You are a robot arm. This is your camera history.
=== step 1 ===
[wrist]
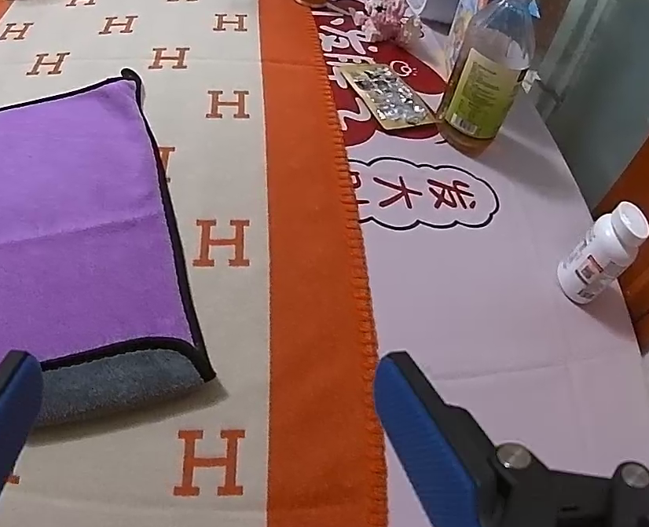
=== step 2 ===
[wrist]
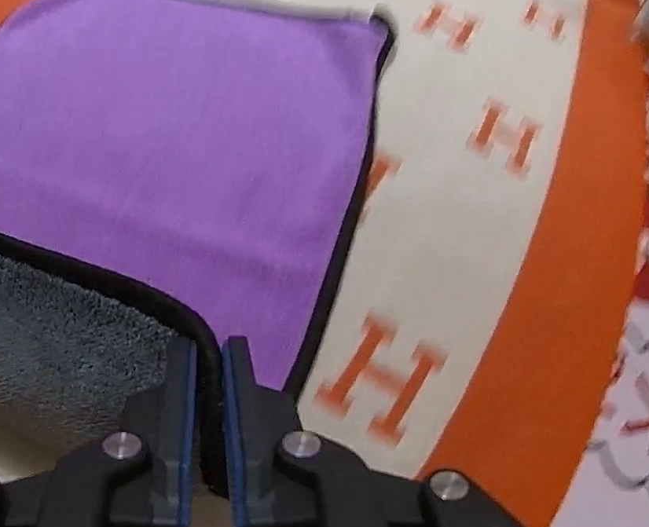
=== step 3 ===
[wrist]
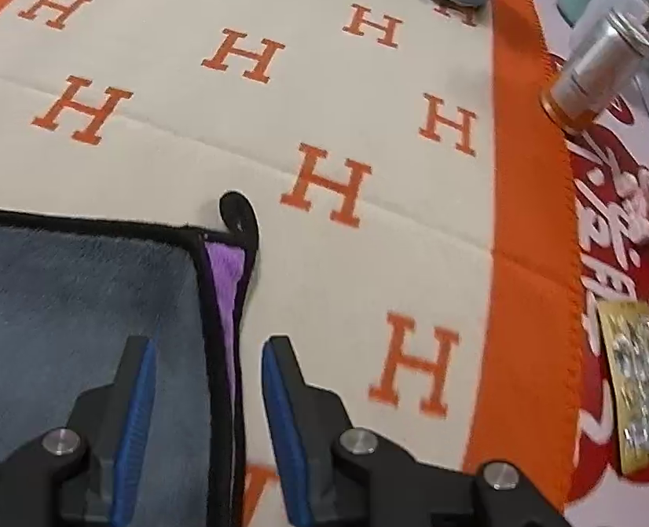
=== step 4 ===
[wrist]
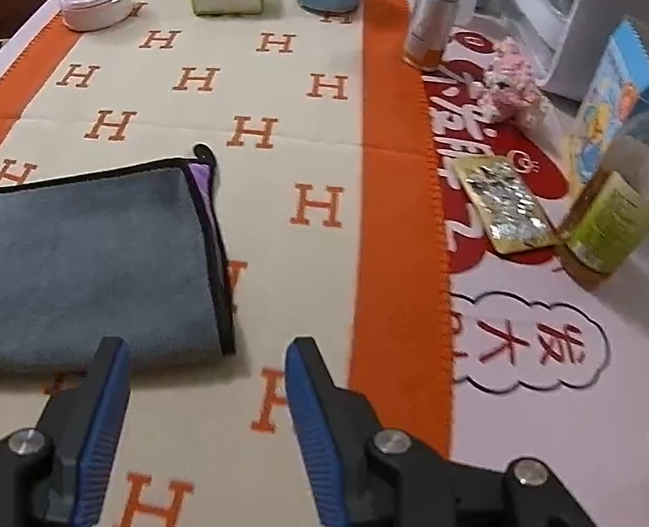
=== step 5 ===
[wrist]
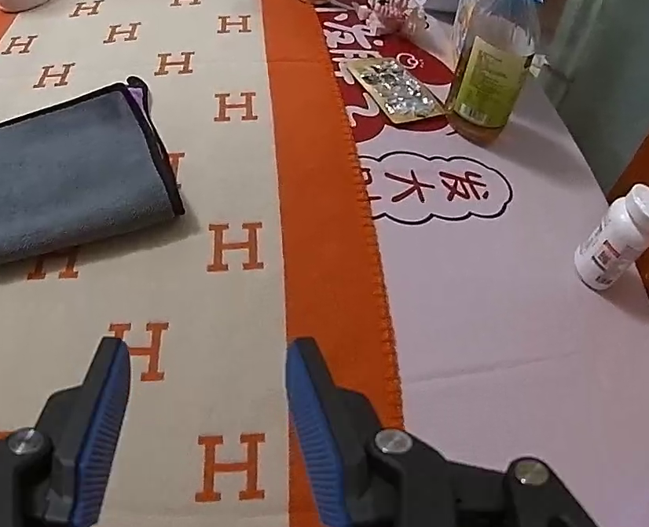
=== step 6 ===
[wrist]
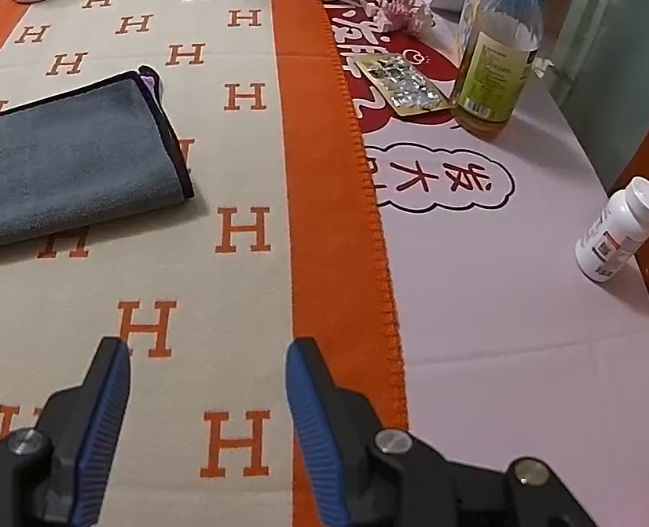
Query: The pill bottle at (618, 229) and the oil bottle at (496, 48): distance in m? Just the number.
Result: 0.204
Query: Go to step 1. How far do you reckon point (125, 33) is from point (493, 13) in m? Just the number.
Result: 0.440
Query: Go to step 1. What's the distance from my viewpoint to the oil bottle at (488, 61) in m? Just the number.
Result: 0.419
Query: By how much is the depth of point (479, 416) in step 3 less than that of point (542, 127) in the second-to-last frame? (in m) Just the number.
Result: 0.308
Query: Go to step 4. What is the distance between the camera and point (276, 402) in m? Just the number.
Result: 0.320
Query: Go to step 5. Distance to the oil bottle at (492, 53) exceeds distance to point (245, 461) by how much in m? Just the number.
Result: 0.115
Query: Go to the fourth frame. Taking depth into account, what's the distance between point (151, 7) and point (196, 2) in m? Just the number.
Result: 0.087
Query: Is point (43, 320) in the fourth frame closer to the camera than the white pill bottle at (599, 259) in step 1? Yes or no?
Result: Yes.
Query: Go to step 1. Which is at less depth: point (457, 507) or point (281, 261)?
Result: point (457, 507)
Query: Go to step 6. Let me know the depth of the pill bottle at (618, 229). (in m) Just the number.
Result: 0.373
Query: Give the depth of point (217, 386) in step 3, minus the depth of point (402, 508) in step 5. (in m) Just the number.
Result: 0.112
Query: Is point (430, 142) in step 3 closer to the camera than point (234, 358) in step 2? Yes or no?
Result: No.
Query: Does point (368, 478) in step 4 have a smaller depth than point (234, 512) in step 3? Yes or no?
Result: Yes.
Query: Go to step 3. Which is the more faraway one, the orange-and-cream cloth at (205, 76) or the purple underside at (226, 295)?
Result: orange-and-cream cloth
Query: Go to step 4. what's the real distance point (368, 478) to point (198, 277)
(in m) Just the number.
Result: 0.279
